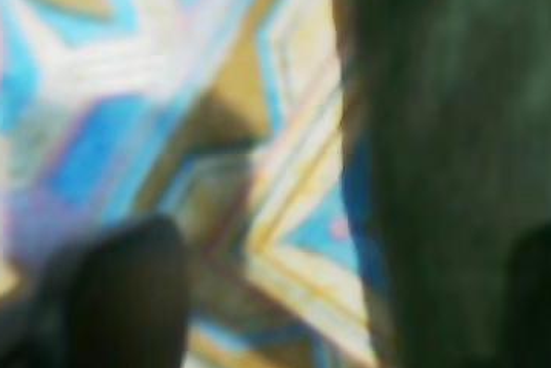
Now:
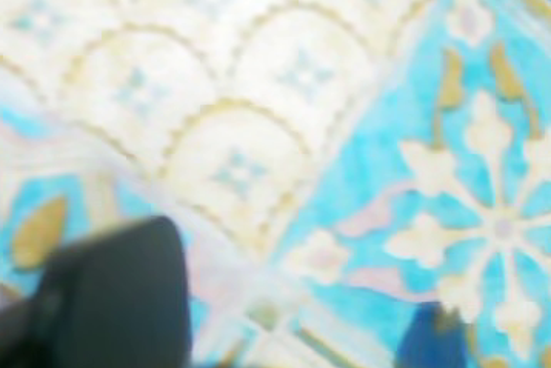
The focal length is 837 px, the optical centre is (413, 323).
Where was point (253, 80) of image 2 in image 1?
out of view
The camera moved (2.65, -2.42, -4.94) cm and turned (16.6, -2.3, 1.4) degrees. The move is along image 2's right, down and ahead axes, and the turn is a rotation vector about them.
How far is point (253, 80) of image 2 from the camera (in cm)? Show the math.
Same point in image 1: out of view, so can't triangulate
Depth by eye ≈ 19.8 cm
